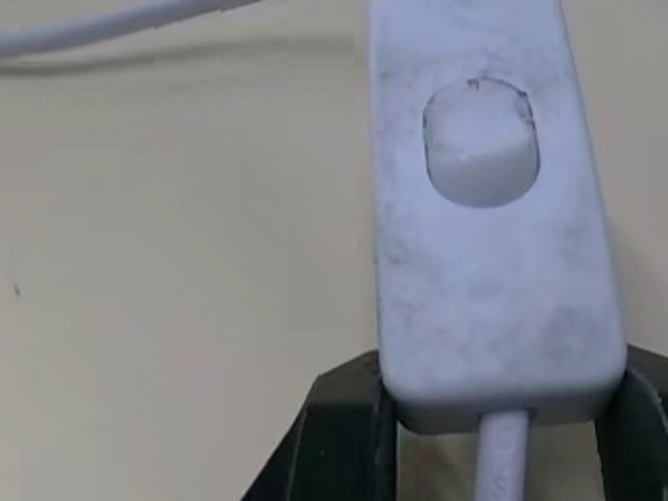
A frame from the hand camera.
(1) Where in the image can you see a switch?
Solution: column 490, row 196
